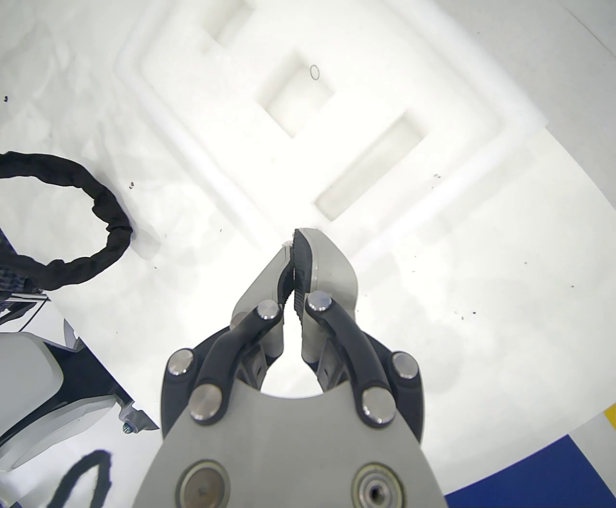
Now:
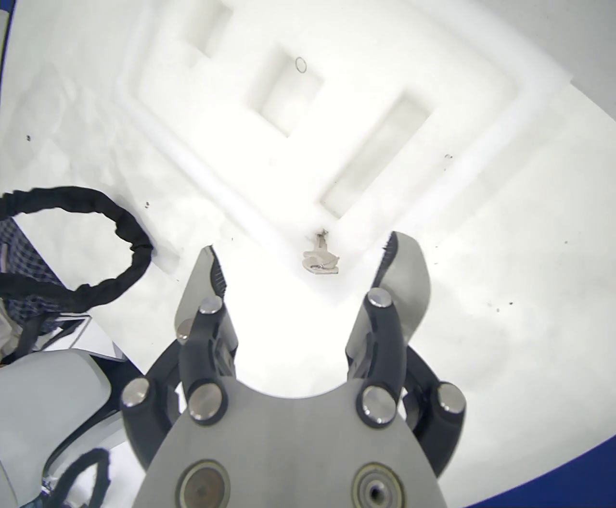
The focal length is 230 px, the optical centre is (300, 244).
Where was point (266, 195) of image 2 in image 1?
[264, 190]
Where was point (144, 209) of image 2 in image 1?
[127, 190]
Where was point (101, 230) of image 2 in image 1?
[74, 206]
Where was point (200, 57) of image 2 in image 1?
[215, 46]
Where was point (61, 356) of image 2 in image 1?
[11, 339]
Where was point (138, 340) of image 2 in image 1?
[102, 328]
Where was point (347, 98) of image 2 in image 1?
[353, 111]
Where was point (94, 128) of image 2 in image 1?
[83, 98]
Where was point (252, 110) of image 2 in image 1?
[261, 107]
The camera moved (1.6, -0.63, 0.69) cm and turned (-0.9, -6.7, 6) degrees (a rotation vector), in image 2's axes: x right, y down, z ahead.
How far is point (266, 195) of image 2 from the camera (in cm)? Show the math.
In image 1: (264, 190)
Lens distortion: small
With the camera's turn undone = (264, 190) rotated by (0.9, 6.7, -6) degrees = (285, 190)
Disparity in x = 285 - 266 = 19 px
Pixels from centre = 285 - 300 = -15 px
Depth = (focal length · move right - pixels from centre · move ahead) / disparity = (230 · 1.6 - (-15) · 0.69) / 19 = (368 - (-10.35)) / 19 = 378.35 / 19 = 19.9 cm
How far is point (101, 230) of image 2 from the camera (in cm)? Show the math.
In image 1: (74, 206)
Lens distortion: too large to triangulate
Estimated depth ≈ 33.8 cm
